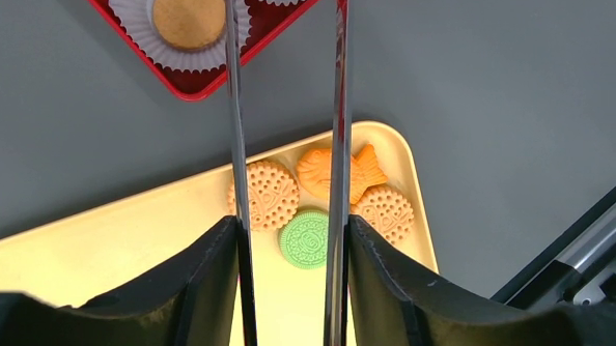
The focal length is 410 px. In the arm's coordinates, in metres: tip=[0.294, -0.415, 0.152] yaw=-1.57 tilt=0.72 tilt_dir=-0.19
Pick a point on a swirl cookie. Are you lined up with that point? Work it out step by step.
Swirl cookie: pixel (274, 193)
Going straight down, the gripper lands at: (264, 173)
Error right in the picture ≈ 0.006 m
Error up in the picture ≈ -0.014 m
Picture right, in the arm's axes = (cos(yaw), sin(yaw)) = (cos(-1.57), sin(-1.57)) = (0.001, -1.000)
Picture up, in the arm's axes = (-sin(yaw), cos(yaw)) = (1.000, 0.001)
Move = error right * picture right + error up * picture up = 0.006 * (0.001, -1.000) + (-0.014) * (1.000, 0.001) = (-0.014, -0.006) m
Goal = tip + move = (0.294, -0.415) + (-0.014, -0.006) = (0.280, -0.421) m
Distance to move = sqrt((-0.014)^2 + (-0.006)^2) = 0.015 m
Lined up (within 0.02 m)? 0.015 < 0.02, so yes
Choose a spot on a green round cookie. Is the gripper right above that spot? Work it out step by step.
Green round cookie: pixel (303, 237)
Going straight down, the gripper lands at: (264, 173)
Error right in the picture ≈ 0.027 m
Error up in the picture ≈ -0.049 m
Picture right, in the arm's axes = (cos(yaw), sin(yaw)) = (cos(-1.57), sin(-1.57)) = (0.001, -1.000)
Picture up, in the arm's axes = (-sin(yaw), cos(yaw)) = (1.000, 0.001)
Move = error right * picture right + error up * picture up = 0.027 * (0.001, -1.000) + (-0.049) * (1.000, 0.001) = (-0.049, -0.027) m
Goal = tip + move = (0.294, -0.415) + (-0.049, -0.027) = (0.245, -0.442) m
Distance to move = sqrt((-0.049)^2 + (-0.027)^2) = 0.056 m
Lined up (within 0.02 m)? 0.056 >= 0.02, so no
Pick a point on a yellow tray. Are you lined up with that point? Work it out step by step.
Yellow tray: pixel (71, 260)
Going straight down, the gripper lands at: (264, 173)
Error right in the picture ≈ -0.132 m
Error up in the picture ≈ -0.059 m
Picture right, in the arm's axes = (cos(yaw), sin(yaw)) = (cos(-1.57), sin(-1.57)) = (0.001, -1.000)
Picture up, in the arm's axes = (-sin(yaw), cos(yaw)) = (1.000, 0.001)
Move = error right * picture right + error up * picture up = -0.132 * (0.001, -1.000) + (-0.059) * (1.000, 0.001) = (-0.059, 0.132) m
Goal = tip + move = (0.294, -0.415) + (-0.059, 0.132) = (0.235, -0.283) m
Distance to move = sqrt((-0.059)^2 + 0.132^2) = 0.145 m
Lined up (within 0.02 m)? 0.145 >= 0.02, so no
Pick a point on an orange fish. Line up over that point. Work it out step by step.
Orange fish: pixel (315, 167)
Going straight down, the gripper lands at: (264, 173)
Error right in the picture ≈ 0.033 m
Error up in the picture ≈ 0.003 m
Picture right, in the arm's axes = (cos(yaw), sin(yaw)) = (cos(-1.57), sin(-1.57)) = (0.001, -1.000)
Picture up, in the arm's axes = (-sin(yaw), cos(yaw)) = (1.000, 0.001)
Move = error right * picture right + error up * picture up = 0.033 * (0.001, -1.000) + 0.003 * (1.000, 0.001) = (0.003, -0.033) m
Goal = tip + move = (0.294, -0.415) + (0.003, -0.033) = (0.297, -0.448) m
Distance to move = sqrt(0.003^2 + (-0.033)^2) = 0.033 m
Lined up to begin with (within 0.02 m)? 0.033 >= 0.02, so no
